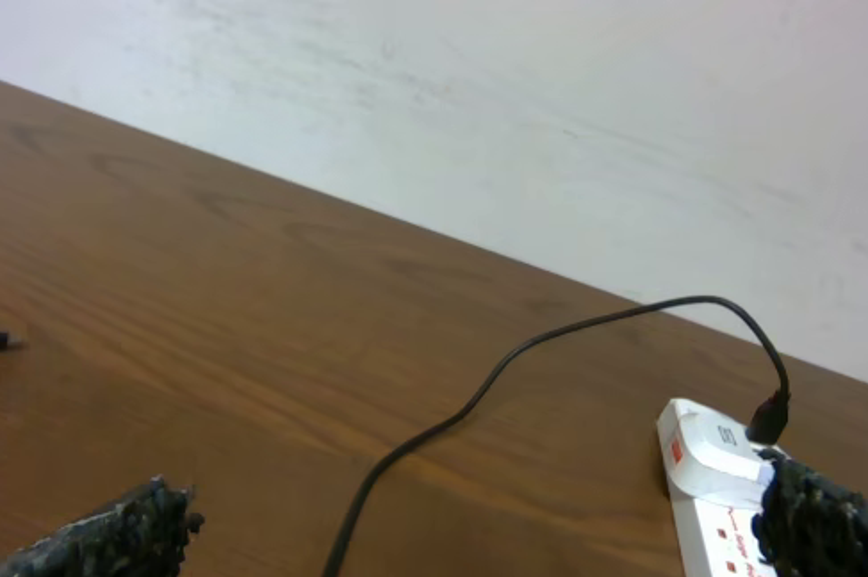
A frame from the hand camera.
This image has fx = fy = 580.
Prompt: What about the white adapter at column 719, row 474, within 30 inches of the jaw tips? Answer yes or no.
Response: yes

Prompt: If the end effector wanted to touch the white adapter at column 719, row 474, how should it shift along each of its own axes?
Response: 5.7 inches to the right; 5.6 inches down; 7.4 inches forward

